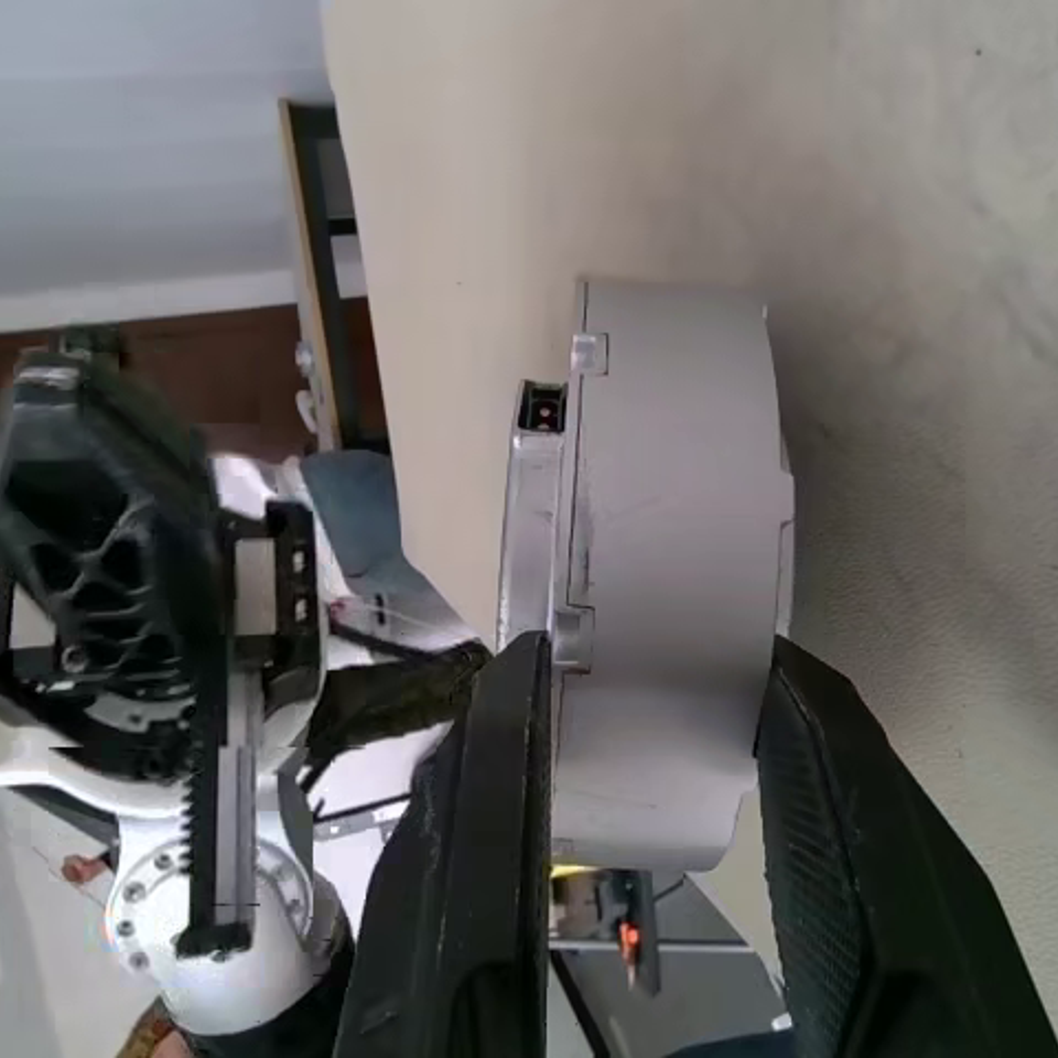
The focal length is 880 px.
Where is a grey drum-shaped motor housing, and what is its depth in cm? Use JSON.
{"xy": [646, 523], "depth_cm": 9.0}
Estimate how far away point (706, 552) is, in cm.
8.9
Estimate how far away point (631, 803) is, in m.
0.10
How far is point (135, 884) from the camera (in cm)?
25.9
